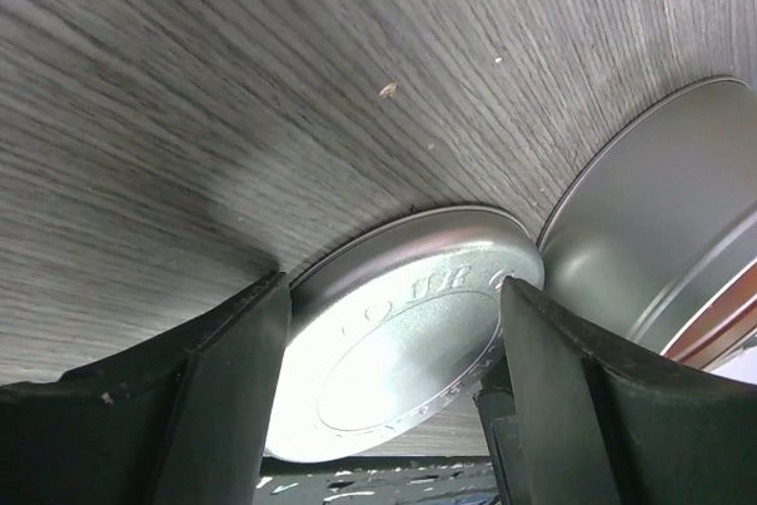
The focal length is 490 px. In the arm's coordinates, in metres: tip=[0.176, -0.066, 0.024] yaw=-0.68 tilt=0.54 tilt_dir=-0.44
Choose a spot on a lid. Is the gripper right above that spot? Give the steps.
Lid: pixel (396, 331)
Going straight down, the gripper lands at: (391, 279)
Gap right in the picture ≈ 0.002 m
Gap up in the picture ≈ -0.029 m
Picture right, in the arm's axes = (cos(yaw), sin(yaw)) = (cos(-0.68), sin(-0.68)) = (0.778, -0.629)
Picture up, in the arm's axes = (-sin(yaw), cos(yaw)) = (0.629, 0.778)
Move = gap right × picture right + gap up × picture up = 0.002 × (0.778, -0.629) + (-0.029) × (0.629, 0.778) = (-0.017, -0.024) m
Target = tip + move = (0.176, -0.066) + (-0.017, -0.024) = (0.159, -0.090) m
Distance to move = √((-0.017)² + (-0.024)²) = 0.029 m
Lined up (within 0.02 m)? 0.029 ≥ 0.02, so no
